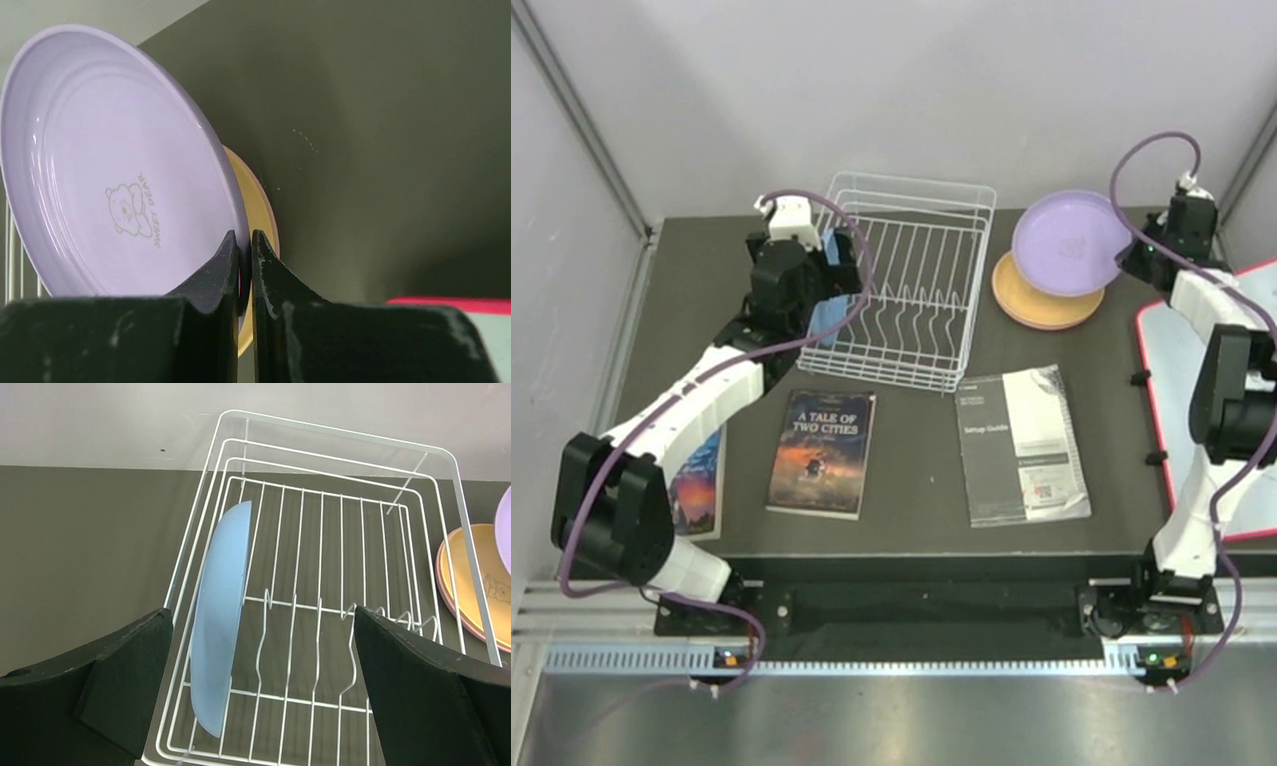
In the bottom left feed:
Q: How much further along its pointing direction must the tool tip go to reach the level of the blue plate at column 220, row 630?
A: 1.7cm
Q: Checking: how far is the pink plate at column 476, row 635 from my camera right now?
A: 38.9cm
Q: am I lined up on the blue plate at column 220, row 630 to within 2cm
A: no
Q: Where is the pink plate at column 476, row 635 left-right relative to the gripper fingers, and how far?
A: right 27.1cm
